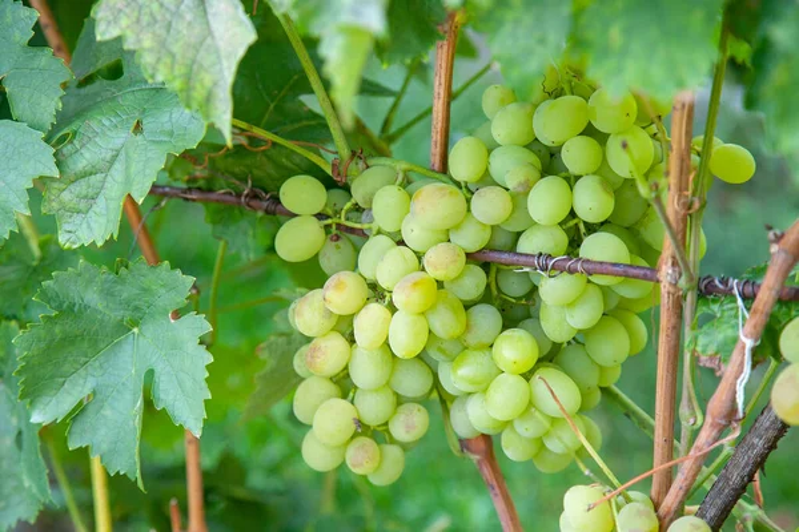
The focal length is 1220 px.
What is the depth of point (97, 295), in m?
0.60
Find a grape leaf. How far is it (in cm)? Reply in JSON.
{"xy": [113, 357], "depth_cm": 60.0}
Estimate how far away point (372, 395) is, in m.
0.58
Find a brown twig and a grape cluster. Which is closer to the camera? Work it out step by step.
Brown twig: pixel (671, 295), depth ≈ 49.2 cm
Grape cluster: pixel (472, 303), depth ≈ 57.3 cm
Compare the depths: 49.2 < 57.3
Closer: brown twig
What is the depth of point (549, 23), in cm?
43.4
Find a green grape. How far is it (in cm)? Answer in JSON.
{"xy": [787, 395], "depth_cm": 45.7}
